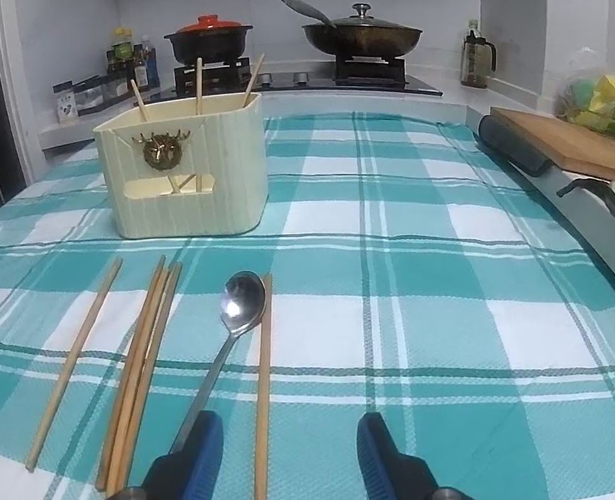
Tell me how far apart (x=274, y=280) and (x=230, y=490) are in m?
0.18

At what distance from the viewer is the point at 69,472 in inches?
6.56

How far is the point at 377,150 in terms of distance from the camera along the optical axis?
0.63 meters

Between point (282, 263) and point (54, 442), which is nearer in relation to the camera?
point (54, 442)

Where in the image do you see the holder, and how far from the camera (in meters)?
[185,178], 0.367 meters

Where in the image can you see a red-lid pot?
(209,36)

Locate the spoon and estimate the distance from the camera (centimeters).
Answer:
(242, 303), 27.5 centimeters

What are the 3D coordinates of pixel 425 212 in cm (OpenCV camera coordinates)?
(13.0, -4.4, 43.0)

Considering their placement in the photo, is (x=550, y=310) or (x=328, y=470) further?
(x=550, y=310)

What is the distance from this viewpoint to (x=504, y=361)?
238mm

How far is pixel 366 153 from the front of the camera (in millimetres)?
613

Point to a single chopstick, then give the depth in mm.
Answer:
[70,362], 241 mm

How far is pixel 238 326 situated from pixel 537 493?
21.7 centimetres

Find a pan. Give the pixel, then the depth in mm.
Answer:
(360,36), 879 mm

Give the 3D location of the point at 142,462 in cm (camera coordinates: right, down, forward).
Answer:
(-8.8, 11.1, 17.9)

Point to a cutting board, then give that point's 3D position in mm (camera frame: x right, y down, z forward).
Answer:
(582, 145), at (397, -169, 470)

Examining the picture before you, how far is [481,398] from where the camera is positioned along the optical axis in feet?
0.70

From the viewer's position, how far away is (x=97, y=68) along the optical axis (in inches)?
42.20

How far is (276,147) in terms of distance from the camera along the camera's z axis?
65.0 cm

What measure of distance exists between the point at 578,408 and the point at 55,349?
0.37 m

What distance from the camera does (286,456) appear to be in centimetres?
18.5

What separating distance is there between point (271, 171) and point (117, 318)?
1.064ft

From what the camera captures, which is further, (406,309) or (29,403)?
(406,309)
